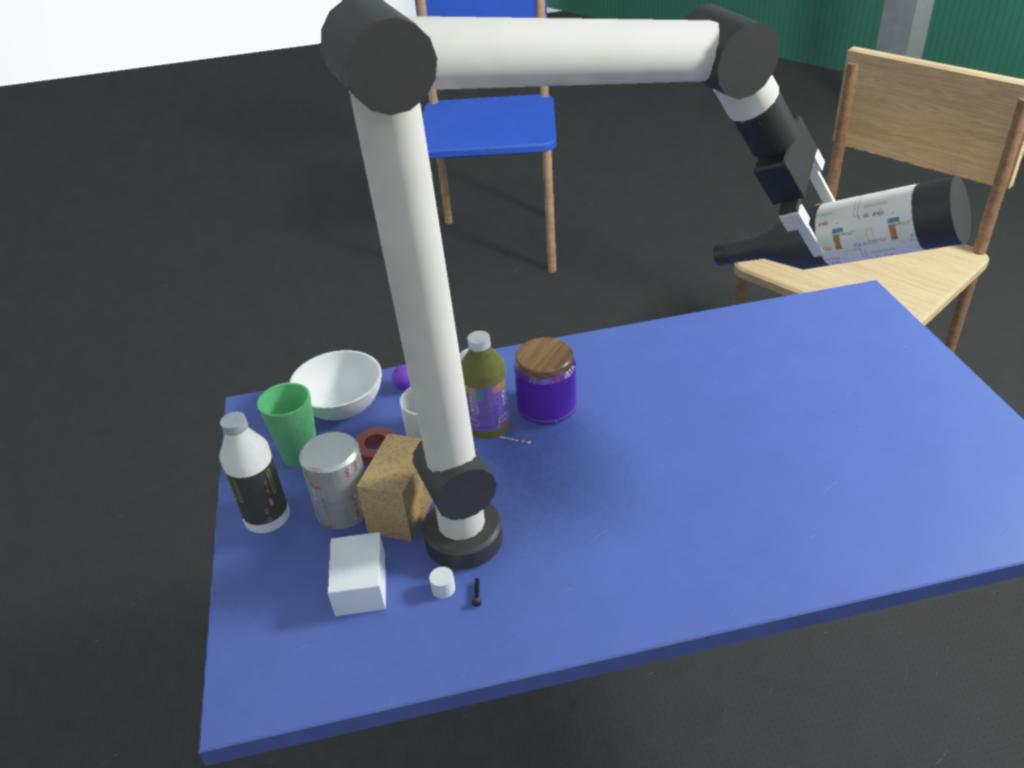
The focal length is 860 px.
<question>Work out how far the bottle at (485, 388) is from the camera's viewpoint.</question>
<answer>117.9 cm</answer>
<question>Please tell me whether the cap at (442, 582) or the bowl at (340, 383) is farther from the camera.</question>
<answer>the bowl</answer>
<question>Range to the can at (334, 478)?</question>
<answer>106.0 cm</answer>
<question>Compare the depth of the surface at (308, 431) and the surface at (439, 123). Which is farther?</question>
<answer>the surface at (439, 123)</answer>
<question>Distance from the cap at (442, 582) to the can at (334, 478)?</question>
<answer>18.5 cm</answer>
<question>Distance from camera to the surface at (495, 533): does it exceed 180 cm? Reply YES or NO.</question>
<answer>NO</answer>
